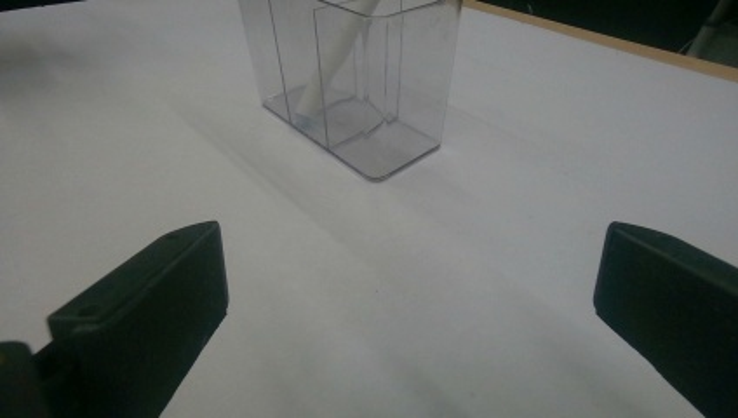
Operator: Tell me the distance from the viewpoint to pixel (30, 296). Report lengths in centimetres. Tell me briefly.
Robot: From the lens, pixel (30, 296) is about 15.5 centimetres away.
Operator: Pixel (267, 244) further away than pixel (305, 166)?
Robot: no
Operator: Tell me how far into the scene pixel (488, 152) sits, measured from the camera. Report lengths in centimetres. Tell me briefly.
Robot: The picture puts pixel (488, 152) at a depth of 23.6 centimetres.
